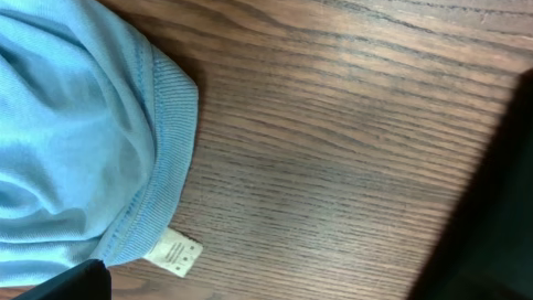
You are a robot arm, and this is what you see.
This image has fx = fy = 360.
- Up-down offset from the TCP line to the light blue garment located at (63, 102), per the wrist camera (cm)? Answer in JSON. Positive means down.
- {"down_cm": -2.5}
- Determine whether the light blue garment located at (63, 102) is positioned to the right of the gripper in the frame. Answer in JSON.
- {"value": false}
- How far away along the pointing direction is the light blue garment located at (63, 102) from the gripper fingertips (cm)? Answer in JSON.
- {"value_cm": 7.7}
